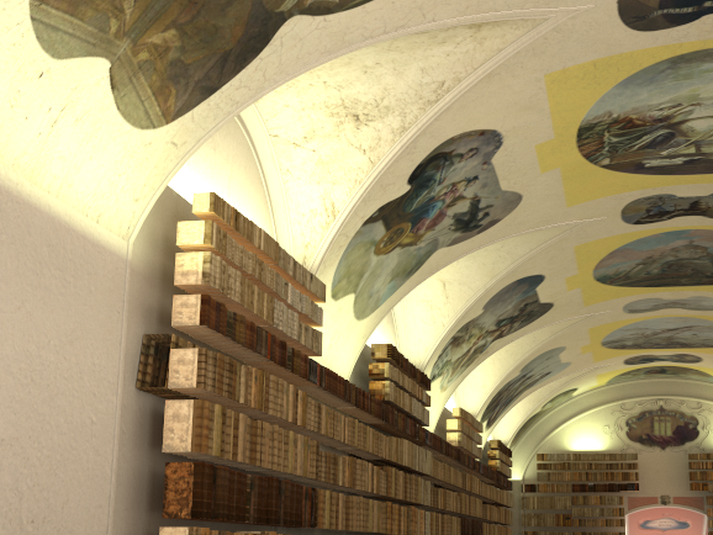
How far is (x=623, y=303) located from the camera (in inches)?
1026

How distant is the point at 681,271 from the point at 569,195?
687cm

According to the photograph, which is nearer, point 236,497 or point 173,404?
point 173,404

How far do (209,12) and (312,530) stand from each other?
8.15 metres

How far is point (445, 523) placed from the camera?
22270 mm

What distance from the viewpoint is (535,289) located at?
22.5 meters

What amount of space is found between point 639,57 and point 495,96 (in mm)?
1812

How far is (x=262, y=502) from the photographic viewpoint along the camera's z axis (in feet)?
36.5

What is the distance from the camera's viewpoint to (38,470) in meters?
8.06

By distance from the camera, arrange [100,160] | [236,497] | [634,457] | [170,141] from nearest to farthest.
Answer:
1. [100,160]
2. [170,141]
3. [236,497]
4. [634,457]

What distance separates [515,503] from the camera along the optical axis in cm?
3757

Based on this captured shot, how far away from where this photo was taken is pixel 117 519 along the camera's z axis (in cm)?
944

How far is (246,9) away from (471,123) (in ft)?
16.7

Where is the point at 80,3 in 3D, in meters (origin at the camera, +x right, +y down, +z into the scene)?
(-1.93, -1.86, 7.83)

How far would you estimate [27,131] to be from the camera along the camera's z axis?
26.1 feet

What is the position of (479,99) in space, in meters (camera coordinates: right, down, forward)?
(1.49, -2.04, 13.23)

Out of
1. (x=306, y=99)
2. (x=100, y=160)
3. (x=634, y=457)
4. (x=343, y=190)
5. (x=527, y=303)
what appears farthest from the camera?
(x=634, y=457)

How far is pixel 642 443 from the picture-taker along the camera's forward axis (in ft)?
122

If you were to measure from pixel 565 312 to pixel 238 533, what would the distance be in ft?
53.4

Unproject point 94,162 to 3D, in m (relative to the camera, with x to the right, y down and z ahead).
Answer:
(-2.08, -0.84, 8.83)

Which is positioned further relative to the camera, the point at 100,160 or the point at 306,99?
the point at 306,99

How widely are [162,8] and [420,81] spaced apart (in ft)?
15.4

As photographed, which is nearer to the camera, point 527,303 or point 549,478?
point 527,303
